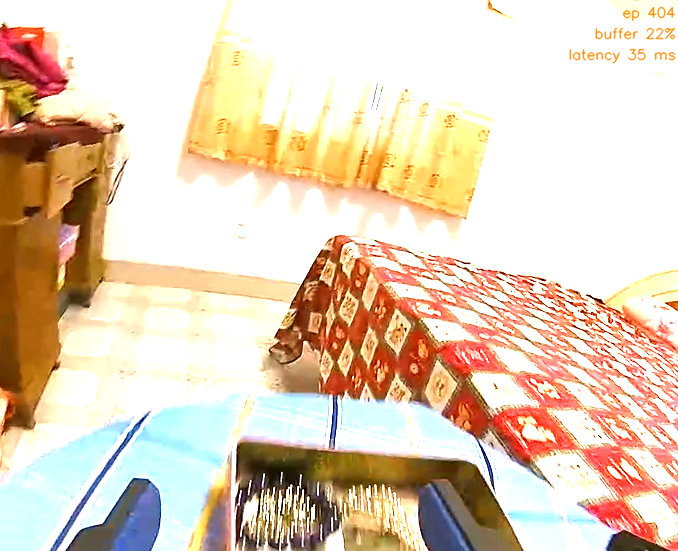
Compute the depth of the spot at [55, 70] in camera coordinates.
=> 1.13 m.
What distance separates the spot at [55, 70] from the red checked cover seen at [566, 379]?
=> 1.67 m.
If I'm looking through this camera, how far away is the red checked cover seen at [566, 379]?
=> 0.71 m.
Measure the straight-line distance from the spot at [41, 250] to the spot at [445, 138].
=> 1.96 m.
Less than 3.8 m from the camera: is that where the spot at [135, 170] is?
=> Yes.
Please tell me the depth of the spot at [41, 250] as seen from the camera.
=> 0.95 m.
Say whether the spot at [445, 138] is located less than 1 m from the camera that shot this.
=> No.
